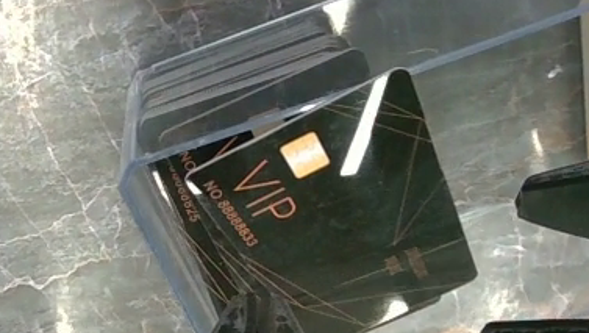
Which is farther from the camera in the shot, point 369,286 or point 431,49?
point 431,49

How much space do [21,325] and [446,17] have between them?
176 millimetres

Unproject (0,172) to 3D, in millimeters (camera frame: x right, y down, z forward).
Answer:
(-90, 2, 204)

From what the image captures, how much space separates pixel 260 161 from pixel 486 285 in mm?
148

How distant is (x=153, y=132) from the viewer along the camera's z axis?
0.500ft

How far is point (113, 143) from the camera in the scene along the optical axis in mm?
208

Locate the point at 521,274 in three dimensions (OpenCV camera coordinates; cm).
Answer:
(8.8, 4.2, 26.5)

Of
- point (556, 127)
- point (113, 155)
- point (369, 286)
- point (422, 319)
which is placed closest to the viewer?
point (369, 286)

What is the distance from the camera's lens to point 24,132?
201 millimetres

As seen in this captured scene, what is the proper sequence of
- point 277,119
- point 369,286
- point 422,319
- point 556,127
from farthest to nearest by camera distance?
point 422,319, point 556,127, point 369,286, point 277,119

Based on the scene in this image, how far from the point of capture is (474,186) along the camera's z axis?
0.241 m

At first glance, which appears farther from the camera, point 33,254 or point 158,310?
point 158,310

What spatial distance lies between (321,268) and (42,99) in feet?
0.311

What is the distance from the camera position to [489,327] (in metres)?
0.153

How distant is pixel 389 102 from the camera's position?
14.9 centimetres

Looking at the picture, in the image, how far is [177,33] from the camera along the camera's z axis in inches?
7.74

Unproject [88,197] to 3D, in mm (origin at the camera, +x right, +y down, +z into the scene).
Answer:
(-66, 10, 214)

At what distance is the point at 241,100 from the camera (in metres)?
0.155

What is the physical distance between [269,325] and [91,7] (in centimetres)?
11.2

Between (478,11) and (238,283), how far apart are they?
0.110 m

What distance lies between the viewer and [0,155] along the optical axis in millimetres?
202

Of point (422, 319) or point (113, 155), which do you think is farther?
point (422, 319)

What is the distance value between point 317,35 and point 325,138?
0.152ft
